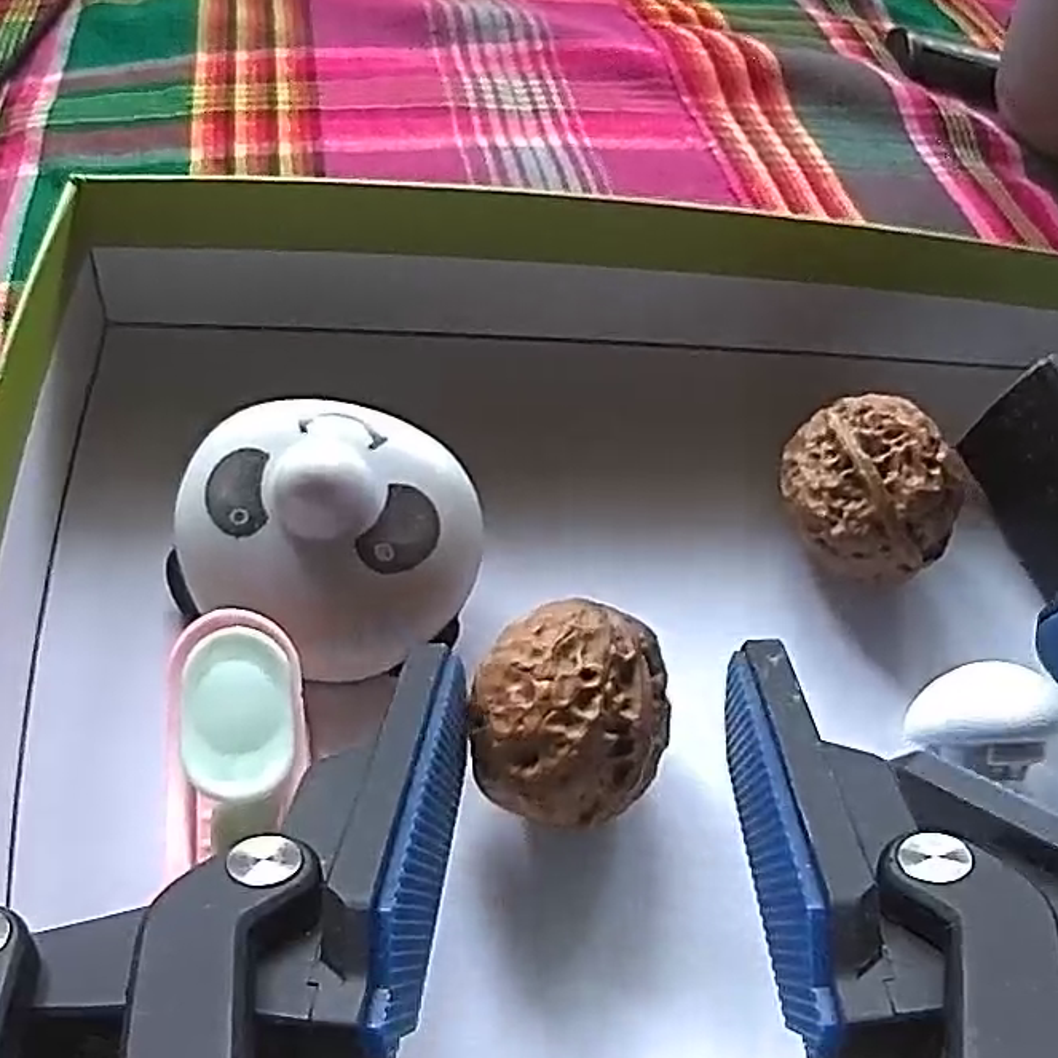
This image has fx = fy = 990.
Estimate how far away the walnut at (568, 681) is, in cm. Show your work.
Real size ≈ 2.9 cm
Endpoints: (568, 599), (568, 827)
Size in the image = 827 − 599 = 228 px
Depth = focal length × real size / size in the image = 990 × 2.9 / 228 = 12.6 cm
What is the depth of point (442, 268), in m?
0.168
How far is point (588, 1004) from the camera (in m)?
0.116
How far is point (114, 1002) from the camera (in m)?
0.063
